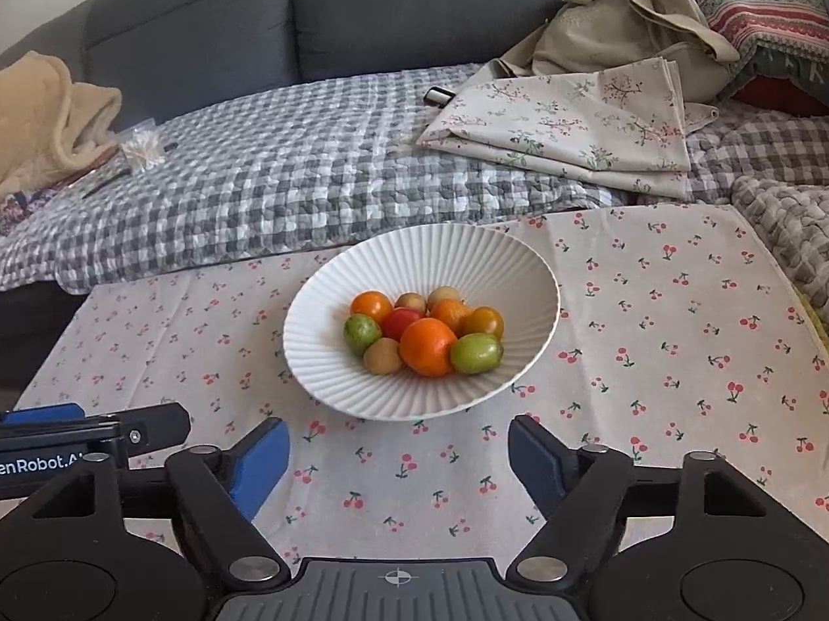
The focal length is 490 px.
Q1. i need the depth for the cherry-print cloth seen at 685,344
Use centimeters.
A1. 33.3 cm.

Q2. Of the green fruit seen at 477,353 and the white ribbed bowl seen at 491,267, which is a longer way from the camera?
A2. The white ribbed bowl.

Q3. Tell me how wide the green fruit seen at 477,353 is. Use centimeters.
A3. 3.5 cm.

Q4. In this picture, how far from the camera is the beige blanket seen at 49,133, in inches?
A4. 34.2 in.

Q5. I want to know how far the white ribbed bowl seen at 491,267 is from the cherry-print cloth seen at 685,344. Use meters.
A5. 0.175 m.

